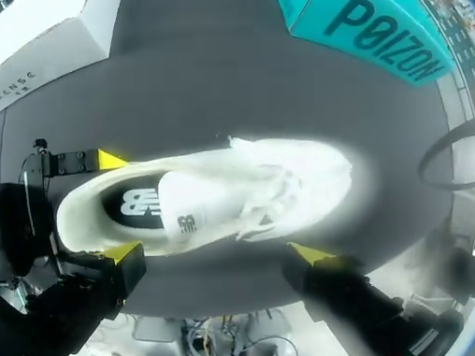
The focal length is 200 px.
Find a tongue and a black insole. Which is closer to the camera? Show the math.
Tongue: at (197, 204), depth ~ 13.9 cm
Black insole: at (131, 202), depth ~ 17.9 cm
Depths: 13.9 < 17.9
Closer to the camera: tongue
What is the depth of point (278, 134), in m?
0.233
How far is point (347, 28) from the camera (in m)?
0.189
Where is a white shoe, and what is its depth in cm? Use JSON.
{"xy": [155, 214], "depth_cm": 18.5}
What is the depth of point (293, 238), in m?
0.230
